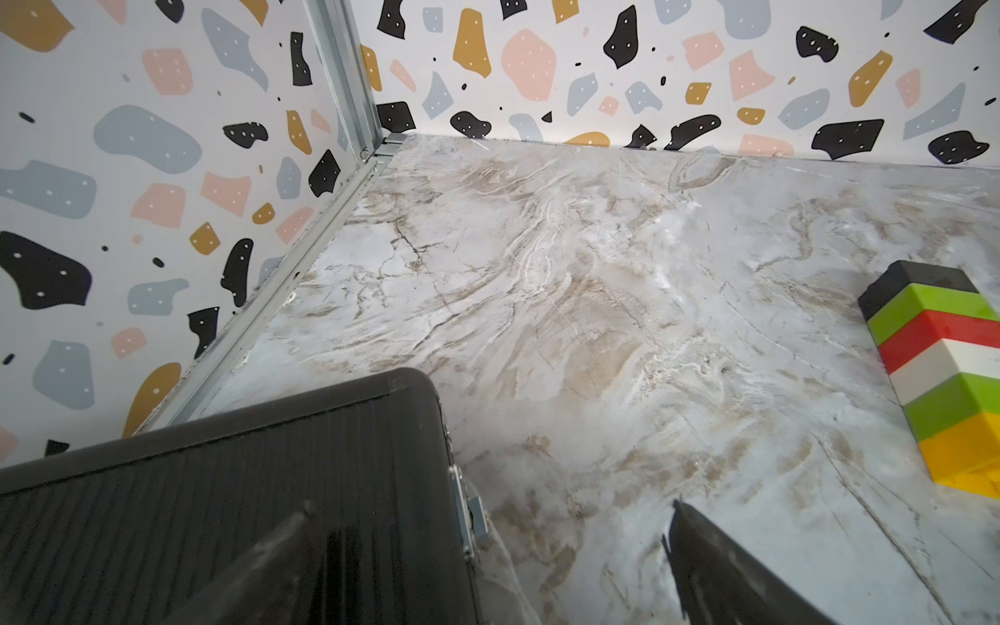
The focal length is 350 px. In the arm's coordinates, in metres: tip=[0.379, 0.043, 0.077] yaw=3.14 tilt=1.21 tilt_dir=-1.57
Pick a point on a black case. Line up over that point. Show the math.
Black case: at (189, 487)
Going straight down, the gripper lands at: (496, 575)
Offset right in the image ≈ -0.098 m
Offset up in the image ≈ 0.013 m
Image right, in the arm's axes = (cos(yaw), sin(yaw)) = (cos(3.14), sin(3.14)) = (-1.000, 0.002)
Image up, in the arm's axes = (-sin(yaw), cos(yaw)) = (-0.002, -1.000)
Move = offset right * image right + offset up * image up = -0.098 * (-1.000, 0.002) + 0.013 * (-0.002, -1.000) = (0.098, -0.013) m
Target = tip + move = (0.379, 0.043) + (0.098, -0.013) = (0.477, 0.030) m
Distance to move = sqrt(0.098^2 + (-0.013)^2) = 0.099 m
Already lined up (within 0.02 m)? 0.099 >= 0.02, so no
